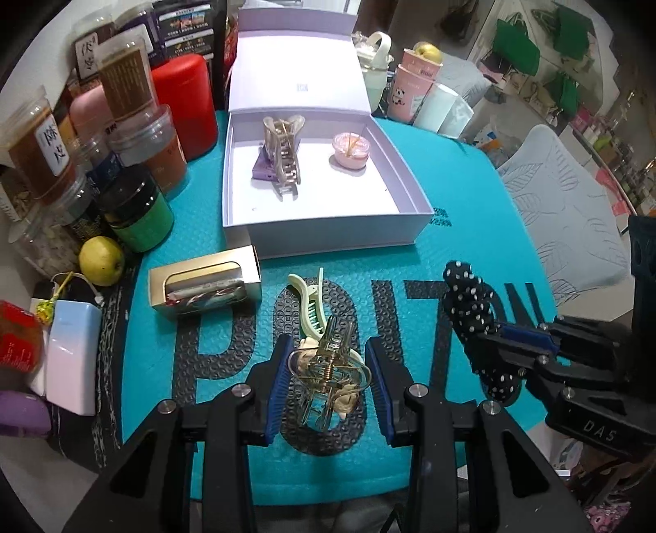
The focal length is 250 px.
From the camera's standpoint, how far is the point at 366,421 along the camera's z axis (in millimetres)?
201

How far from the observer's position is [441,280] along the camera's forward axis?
0.290 m

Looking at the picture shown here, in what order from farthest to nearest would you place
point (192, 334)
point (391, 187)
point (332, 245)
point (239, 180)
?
point (391, 187)
point (239, 180)
point (332, 245)
point (192, 334)

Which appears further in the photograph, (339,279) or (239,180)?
(239,180)

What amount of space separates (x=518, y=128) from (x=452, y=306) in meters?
2.391

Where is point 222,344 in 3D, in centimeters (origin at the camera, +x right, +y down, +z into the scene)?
(-9.5, 6.2, 21.2)

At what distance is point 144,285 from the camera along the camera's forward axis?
0.723 feet

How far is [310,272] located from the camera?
0.262 metres

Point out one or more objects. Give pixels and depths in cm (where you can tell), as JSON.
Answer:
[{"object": "yellow-green fruit", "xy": [101, 260]}, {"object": "pink jar", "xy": [351, 150], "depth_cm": 32.1}, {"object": "red canister", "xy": [185, 103], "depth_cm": 22.9}, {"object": "gold box", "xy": [205, 287], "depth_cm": 19.1}, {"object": "teal mat", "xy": [472, 246], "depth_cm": 33.0}, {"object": "open lavender box", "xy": [328, 234], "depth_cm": 24.8}]

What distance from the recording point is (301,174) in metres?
0.323

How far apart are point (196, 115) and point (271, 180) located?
149 millimetres

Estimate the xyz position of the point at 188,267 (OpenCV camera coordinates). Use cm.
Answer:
(-11.8, -0.8, 19.2)

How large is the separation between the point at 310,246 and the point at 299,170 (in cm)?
10.5

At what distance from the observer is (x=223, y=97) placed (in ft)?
1.170

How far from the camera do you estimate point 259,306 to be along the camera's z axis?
0.236 meters

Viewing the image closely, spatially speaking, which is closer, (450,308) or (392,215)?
(450,308)

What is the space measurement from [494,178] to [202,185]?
1.858ft

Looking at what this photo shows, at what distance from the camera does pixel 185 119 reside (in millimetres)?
248
